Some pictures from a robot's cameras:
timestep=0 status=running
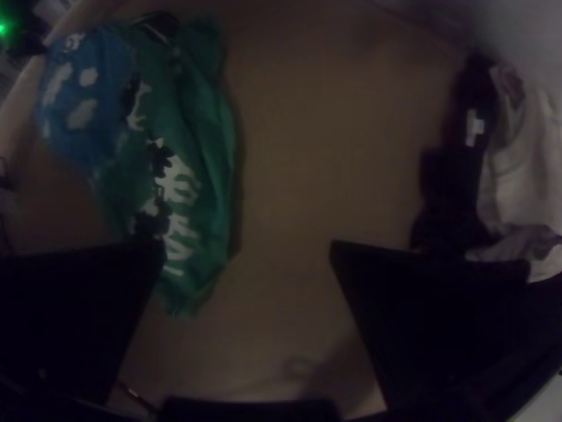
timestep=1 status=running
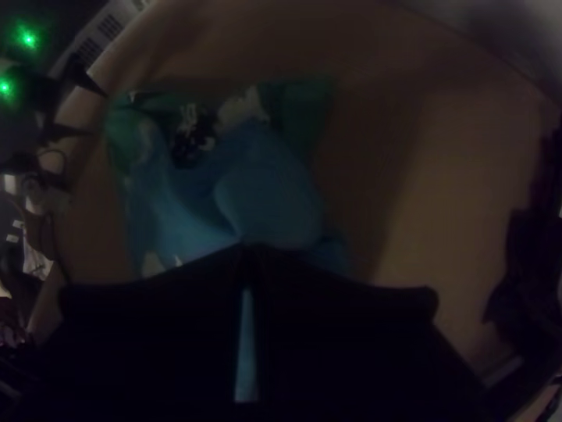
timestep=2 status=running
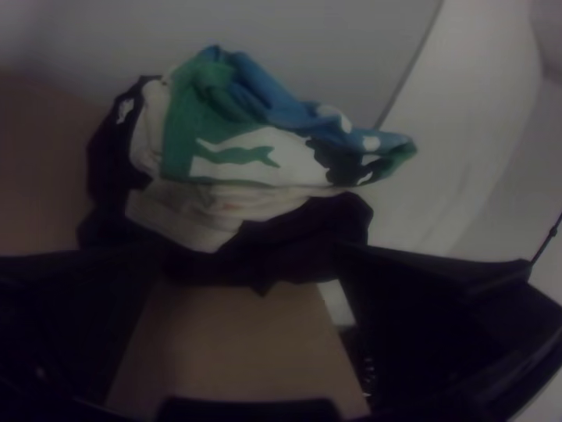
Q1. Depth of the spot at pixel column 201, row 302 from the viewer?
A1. The spot at pixel column 201, row 302 sits 231 mm from the camera.

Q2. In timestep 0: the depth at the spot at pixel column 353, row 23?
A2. The spot at pixel column 353, row 23 sits 352 mm from the camera.

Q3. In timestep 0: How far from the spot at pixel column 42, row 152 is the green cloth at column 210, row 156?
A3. distance from the green cloth at column 210, row 156 to the spot at pixel column 42, row 152 is roughly 376 mm

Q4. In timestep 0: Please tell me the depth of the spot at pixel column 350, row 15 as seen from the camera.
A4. Relative to the camera, the spot at pixel column 350, row 15 sits at a depth of 355 mm.

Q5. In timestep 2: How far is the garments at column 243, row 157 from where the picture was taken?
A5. The distance from the camera to the garments at column 243, row 157 is 188 mm.

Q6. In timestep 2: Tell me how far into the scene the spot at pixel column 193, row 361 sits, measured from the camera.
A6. The distance from the camera to the spot at pixel column 193, row 361 is 178 mm.

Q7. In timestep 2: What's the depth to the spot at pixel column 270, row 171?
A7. From the lens, the spot at pixel column 270, row 171 is about 199 mm away.

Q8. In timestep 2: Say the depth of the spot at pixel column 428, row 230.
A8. The distance from the camera to the spot at pixel column 428, row 230 is 1135 mm.

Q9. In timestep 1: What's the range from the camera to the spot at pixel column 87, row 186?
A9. The depth of the spot at pixel column 87, row 186 is 412 mm.

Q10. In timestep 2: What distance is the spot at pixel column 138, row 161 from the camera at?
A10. The spot at pixel column 138, row 161 sits 190 mm from the camera.

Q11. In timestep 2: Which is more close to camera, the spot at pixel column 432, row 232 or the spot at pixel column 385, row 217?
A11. From the camera's viewpoint, the closer of the spot at pixel column 432, row 232 and the spot at pixel column 385, row 217 is the spot at pixel column 385, row 217.

